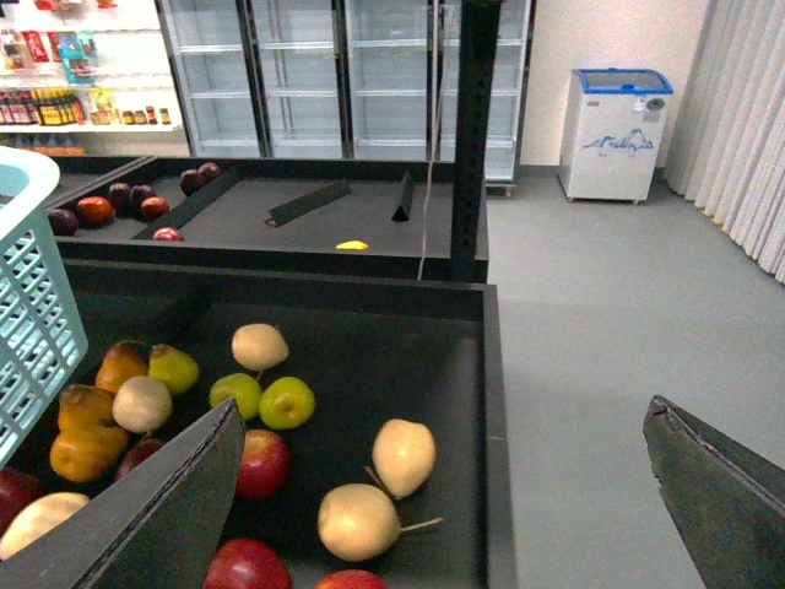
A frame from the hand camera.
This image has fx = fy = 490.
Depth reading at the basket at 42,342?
42.0 centimeters.
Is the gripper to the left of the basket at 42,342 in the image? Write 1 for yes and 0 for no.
0
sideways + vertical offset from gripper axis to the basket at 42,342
31.3 centimeters to the left, then 17.2 centimeters down.
